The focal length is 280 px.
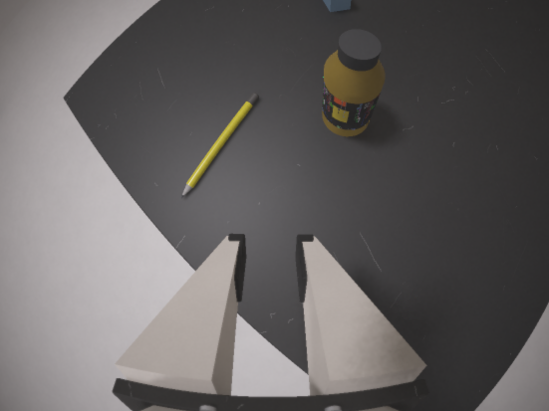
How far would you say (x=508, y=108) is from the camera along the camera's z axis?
0.241 metres

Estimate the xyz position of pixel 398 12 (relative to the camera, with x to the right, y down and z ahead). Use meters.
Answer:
(0.164, -0.254, 0.282)

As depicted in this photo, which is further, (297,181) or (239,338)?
(239,338)

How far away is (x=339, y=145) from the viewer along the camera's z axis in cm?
26.0

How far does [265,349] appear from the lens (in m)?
0.923

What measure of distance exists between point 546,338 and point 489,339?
4.090 ft

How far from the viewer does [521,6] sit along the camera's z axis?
0.263 metres

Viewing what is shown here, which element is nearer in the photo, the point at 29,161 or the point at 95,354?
the point at 95,354

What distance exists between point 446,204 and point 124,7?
7.154ft

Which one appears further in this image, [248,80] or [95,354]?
[95,354]

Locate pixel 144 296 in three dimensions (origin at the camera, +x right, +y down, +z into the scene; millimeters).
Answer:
(-526, 372, 1016)

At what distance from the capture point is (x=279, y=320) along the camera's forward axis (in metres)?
0.238

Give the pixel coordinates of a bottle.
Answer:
(352, 83)

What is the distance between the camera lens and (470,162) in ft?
0.782

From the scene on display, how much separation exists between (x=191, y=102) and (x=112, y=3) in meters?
2.126

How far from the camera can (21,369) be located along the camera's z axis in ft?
3.384

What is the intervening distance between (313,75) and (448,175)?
177 millimetres

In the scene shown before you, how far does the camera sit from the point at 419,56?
0.876 feet

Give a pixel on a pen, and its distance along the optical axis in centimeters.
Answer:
(220, 142), 26.8 centimeters
